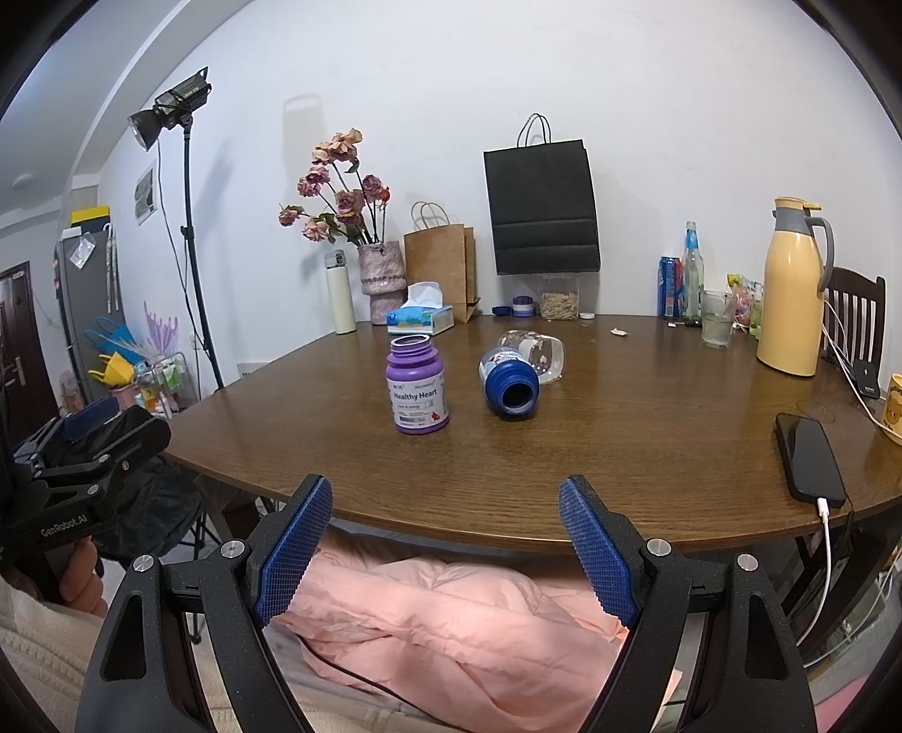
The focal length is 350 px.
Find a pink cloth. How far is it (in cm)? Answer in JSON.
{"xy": [451, 614], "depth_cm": 21.3}
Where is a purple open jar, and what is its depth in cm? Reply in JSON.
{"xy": [415, 385], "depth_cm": 36.1}
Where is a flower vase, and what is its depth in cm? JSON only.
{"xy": [383, 281], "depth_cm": 93.8}
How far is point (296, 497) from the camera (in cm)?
9.3
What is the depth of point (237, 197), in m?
1.116
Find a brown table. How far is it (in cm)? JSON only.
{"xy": [620, 451], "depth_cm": 30.3}
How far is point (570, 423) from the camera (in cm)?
36.7
